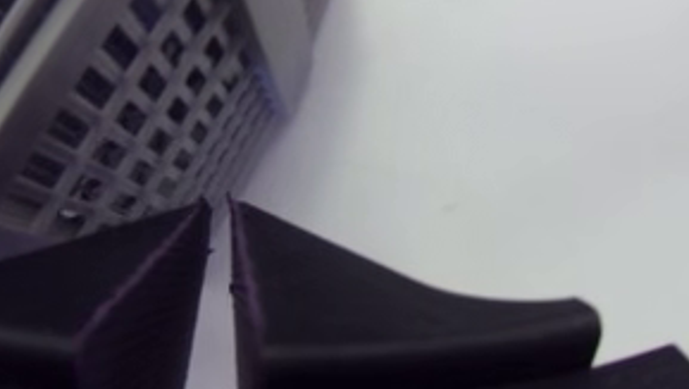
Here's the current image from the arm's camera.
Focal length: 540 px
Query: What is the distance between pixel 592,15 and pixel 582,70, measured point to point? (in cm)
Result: Best guess: 2.3 centimeters.
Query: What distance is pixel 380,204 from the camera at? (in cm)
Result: Around 16.7 centimeters.
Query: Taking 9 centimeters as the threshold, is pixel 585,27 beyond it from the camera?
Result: Yes.
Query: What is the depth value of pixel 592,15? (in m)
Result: 0.175 meters or so.
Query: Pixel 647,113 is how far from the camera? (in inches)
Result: It's roughly 6.6 inches from the lens.
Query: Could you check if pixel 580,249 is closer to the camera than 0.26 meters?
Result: Yes.
